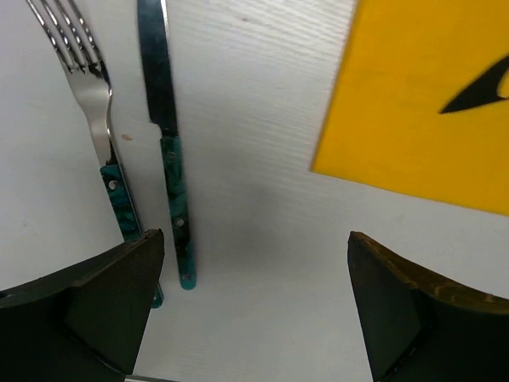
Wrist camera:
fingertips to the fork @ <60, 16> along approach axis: 11.3 centimetres.
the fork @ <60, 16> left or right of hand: Left.
